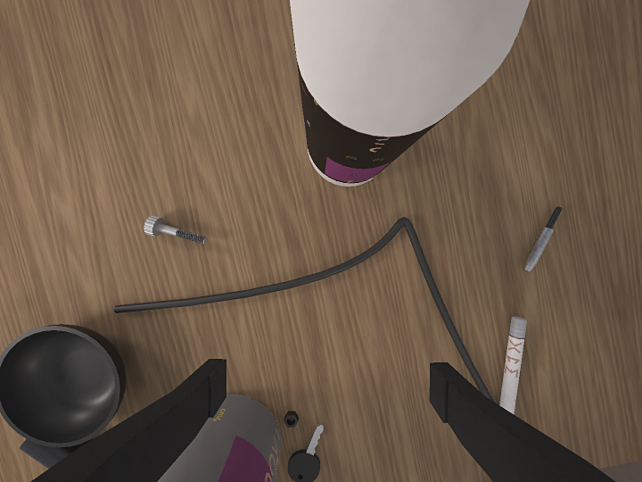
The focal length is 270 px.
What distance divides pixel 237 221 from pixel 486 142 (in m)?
0.19

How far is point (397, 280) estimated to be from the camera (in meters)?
0.20

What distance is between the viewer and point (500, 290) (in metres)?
0.21

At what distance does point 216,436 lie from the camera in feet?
0.54

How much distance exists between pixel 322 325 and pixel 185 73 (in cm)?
21.0

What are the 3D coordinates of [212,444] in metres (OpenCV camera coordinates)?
(-0.063, 0.118, 0.157)

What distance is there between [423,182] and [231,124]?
14.8cm

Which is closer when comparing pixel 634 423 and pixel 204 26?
pixel 204 26

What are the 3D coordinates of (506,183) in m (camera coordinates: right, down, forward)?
(0.139, -0.043, 0.202)

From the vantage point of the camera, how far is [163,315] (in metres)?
0.20

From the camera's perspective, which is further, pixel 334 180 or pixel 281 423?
pixel 281 423

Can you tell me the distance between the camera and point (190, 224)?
20.0 cm

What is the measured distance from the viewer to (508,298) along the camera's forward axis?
20.7 centimetres

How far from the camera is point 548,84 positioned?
19.8 centimetres

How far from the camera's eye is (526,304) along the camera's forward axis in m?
0.21

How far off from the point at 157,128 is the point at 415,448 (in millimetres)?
312

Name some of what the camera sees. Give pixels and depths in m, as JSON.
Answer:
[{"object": "bottle", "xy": [390, 73], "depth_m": 0.061}, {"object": "key", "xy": [306, 461], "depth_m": 0.208}, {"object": "pen", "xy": [513, 363], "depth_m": 0.201}, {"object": "bowl", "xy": [61, 384], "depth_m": 0.201}, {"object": "plug", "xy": [541, 242], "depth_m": 0.198}, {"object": "bolt", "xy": [160, 227], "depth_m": 0.190}]
